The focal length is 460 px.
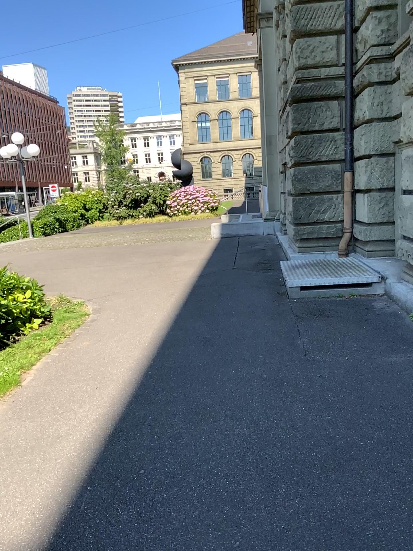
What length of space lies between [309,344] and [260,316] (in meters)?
0.93

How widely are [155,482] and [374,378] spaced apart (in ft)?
5.72

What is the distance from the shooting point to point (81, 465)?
250 cm

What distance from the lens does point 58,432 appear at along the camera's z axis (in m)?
2.86

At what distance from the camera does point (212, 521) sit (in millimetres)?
2012

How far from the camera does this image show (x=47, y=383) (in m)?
3.61

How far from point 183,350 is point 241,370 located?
0.69 m

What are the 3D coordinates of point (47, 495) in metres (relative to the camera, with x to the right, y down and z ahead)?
(-0.79, 1.12, 2.27)

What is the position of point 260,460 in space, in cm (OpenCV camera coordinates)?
(29, 101, 241)

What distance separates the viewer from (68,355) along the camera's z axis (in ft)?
13.7

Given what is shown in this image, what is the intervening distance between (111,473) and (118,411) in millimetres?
691

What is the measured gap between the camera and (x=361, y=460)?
2346mm

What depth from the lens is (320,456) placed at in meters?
2.41

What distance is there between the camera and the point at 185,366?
373cm

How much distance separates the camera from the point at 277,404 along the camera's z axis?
2988 millimetres

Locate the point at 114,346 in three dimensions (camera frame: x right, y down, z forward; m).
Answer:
(-0.86, 0.72, 4.27)

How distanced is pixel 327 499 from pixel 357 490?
0.52ft
